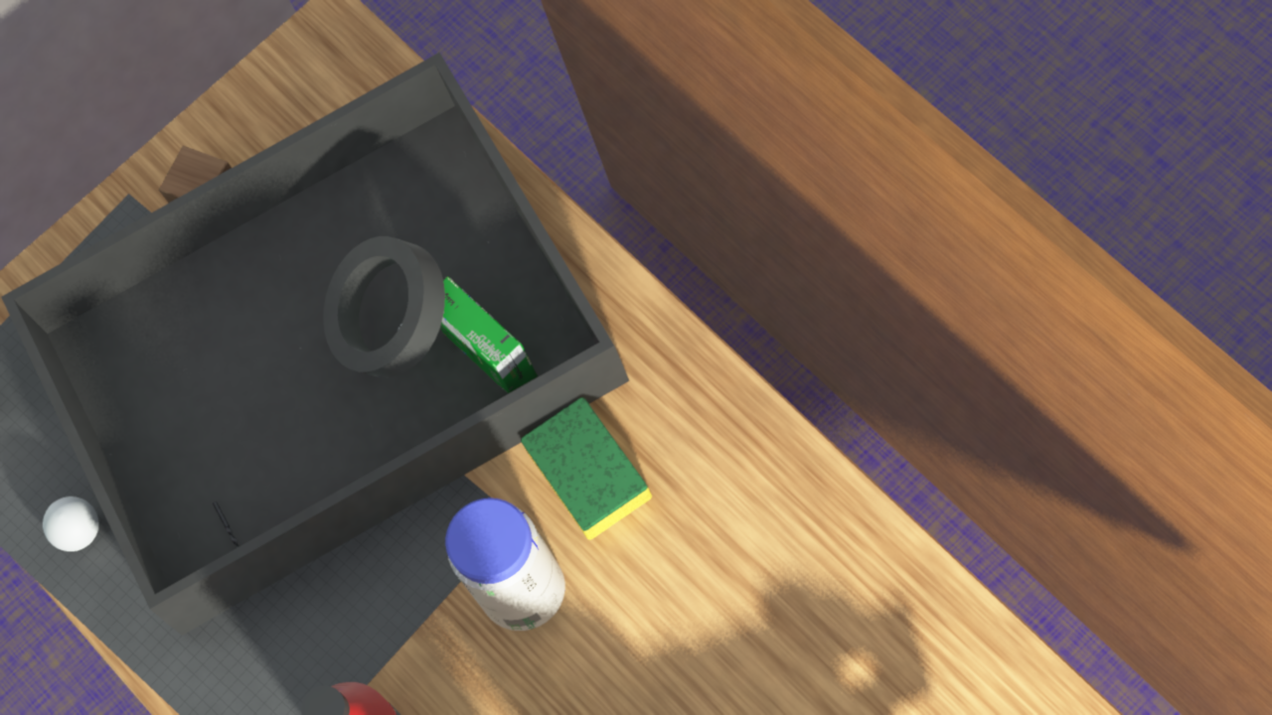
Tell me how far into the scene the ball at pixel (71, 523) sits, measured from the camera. 1.92 m.
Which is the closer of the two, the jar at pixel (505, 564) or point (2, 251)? The jar at pixel (505, 564).
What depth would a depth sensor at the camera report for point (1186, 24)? 2.76 m.
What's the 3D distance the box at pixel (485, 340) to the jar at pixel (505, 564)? 0.21 m.
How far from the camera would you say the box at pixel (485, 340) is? 1.89 m.
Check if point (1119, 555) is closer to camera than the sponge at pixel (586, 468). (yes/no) No.
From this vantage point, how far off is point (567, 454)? 1.90 m.
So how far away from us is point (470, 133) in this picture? 2.04 m.
